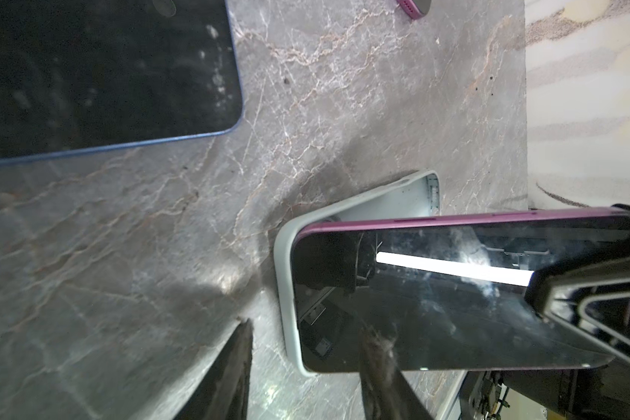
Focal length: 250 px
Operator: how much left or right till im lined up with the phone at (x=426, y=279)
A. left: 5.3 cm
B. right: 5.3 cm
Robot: B
